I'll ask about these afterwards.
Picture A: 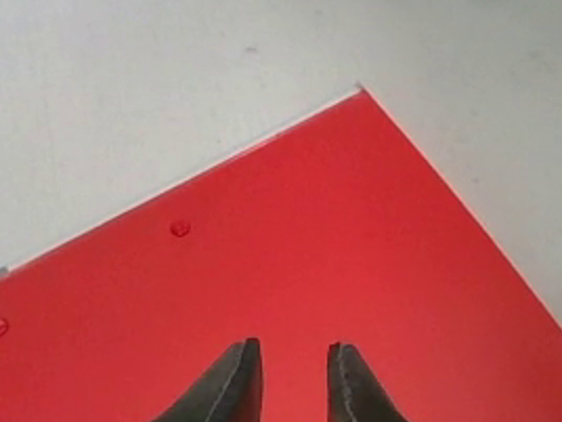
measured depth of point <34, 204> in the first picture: 39.9 cm
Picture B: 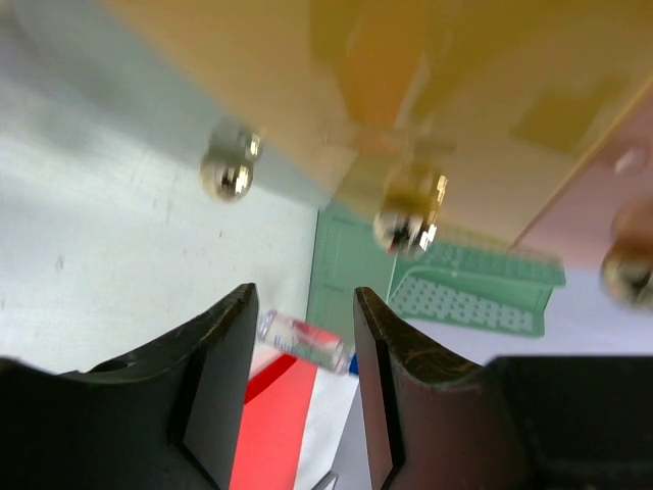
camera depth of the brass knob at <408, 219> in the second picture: 13.4 cm
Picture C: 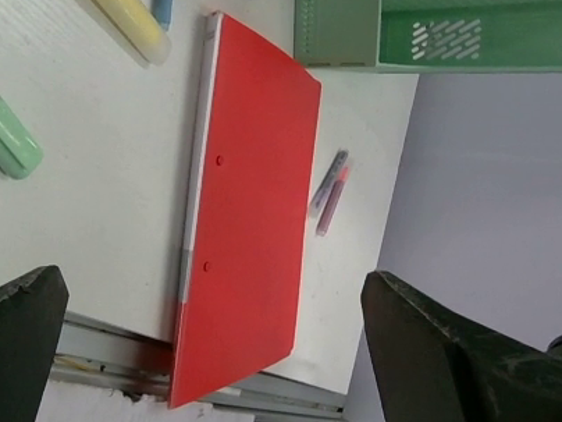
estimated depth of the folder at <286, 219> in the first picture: 37.2 cm
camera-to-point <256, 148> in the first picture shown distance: 39.1 cm
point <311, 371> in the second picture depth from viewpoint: 54.4 cm
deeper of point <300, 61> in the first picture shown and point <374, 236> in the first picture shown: point <300, 61> in the first picture shown
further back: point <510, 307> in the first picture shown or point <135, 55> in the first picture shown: point <135, 55> in the first picture shown
